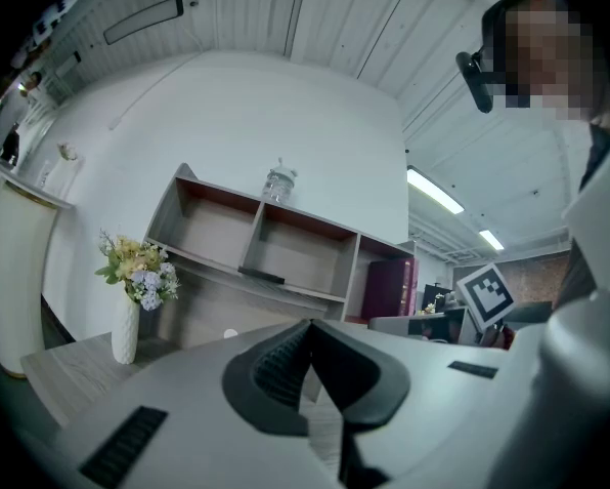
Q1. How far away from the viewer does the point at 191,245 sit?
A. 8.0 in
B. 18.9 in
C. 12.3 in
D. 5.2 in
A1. B

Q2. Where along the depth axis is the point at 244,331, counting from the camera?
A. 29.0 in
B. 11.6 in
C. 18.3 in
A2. C

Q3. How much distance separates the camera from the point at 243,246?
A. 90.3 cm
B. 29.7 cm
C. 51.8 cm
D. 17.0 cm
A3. C

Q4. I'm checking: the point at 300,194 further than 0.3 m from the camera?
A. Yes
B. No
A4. A

